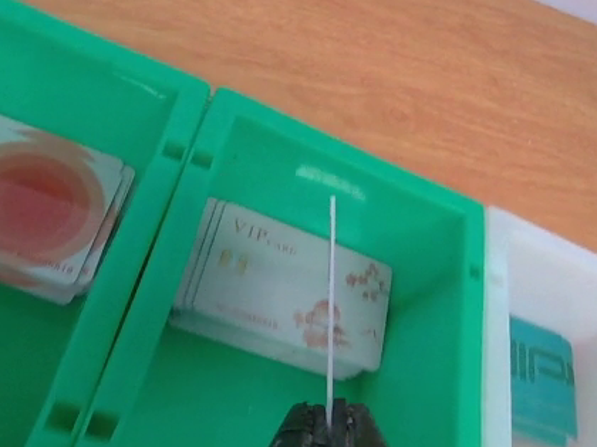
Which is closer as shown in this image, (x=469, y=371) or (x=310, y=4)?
(x=469, y=371)

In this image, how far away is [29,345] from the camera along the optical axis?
21.7 centimetres

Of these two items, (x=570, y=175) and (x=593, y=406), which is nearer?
(x=593, y=406)

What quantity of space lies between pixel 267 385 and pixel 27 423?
0.308ft

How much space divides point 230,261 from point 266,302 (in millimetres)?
23

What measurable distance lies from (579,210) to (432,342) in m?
0.23

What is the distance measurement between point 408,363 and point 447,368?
27 millimetres

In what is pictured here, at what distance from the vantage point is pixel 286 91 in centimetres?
33.0

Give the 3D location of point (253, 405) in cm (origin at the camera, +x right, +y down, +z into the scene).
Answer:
(-1.9, 7.8, 23.6)

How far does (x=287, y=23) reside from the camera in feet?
1.18

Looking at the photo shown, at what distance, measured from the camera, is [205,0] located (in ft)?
1.12

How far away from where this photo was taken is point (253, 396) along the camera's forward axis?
0.24 meters

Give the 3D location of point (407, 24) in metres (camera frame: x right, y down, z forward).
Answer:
(0.080, -0.145, 0.406)

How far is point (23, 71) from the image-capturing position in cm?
21.1

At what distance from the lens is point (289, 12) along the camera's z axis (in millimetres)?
364

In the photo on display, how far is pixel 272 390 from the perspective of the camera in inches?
9.53

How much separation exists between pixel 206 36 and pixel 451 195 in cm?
17.9

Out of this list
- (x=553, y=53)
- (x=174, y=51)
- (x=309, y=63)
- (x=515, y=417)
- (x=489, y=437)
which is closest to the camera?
(x=489, y=437)

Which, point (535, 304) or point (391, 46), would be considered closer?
point (535, 304)

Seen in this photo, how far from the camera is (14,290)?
224 mm

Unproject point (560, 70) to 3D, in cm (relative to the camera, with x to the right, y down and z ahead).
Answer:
(22.1, -12.9, 46.0)

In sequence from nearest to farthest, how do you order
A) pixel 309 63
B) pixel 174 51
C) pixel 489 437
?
pixel 489 437 → pixel 174 51 → pixel 309 63

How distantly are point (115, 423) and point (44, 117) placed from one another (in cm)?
14.0
